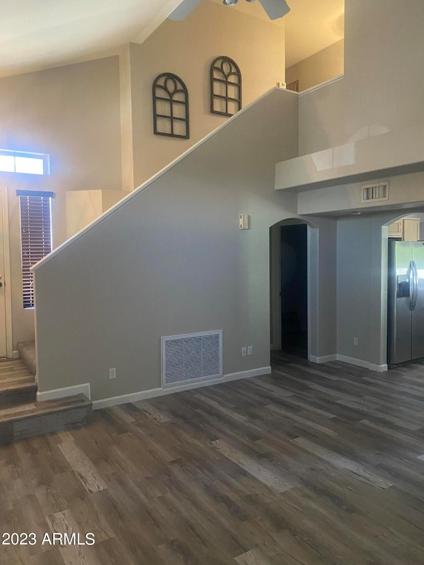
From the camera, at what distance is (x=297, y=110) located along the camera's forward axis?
5.79 meters

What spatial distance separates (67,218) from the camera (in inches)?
224

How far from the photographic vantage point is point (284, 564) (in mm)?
2240

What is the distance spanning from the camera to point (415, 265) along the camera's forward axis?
6.04 m

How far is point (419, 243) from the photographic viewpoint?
6.13m

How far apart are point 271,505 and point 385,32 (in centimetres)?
475

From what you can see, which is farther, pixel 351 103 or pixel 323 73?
pixel 323 73

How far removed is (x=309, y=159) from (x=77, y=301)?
3133 mm

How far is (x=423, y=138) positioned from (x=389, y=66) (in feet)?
3.95

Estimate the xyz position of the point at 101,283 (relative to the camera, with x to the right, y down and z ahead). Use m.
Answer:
(-1.17, 0.01, 4.50)

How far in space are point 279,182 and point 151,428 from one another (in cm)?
343

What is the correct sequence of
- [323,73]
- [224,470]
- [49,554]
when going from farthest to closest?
[323,73] → [224,470] → [49,554]

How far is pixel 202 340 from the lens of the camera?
5195 millimetres

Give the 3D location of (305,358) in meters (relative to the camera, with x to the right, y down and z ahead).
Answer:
(1.44, 1.18, 6.61)

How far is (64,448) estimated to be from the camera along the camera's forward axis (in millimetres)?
3617

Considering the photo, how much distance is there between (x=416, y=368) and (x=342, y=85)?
12.8 feet

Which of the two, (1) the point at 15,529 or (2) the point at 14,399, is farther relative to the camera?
(2) the point at 14,399

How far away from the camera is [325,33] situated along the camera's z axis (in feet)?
24.8

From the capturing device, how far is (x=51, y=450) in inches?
141

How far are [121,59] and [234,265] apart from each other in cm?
343

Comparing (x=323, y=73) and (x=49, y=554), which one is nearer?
(x=49, y=554)

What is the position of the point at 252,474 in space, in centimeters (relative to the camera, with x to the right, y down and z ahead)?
(30, 143, 318)

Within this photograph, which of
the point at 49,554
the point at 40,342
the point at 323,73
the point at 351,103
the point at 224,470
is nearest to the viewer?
the point at 49,554
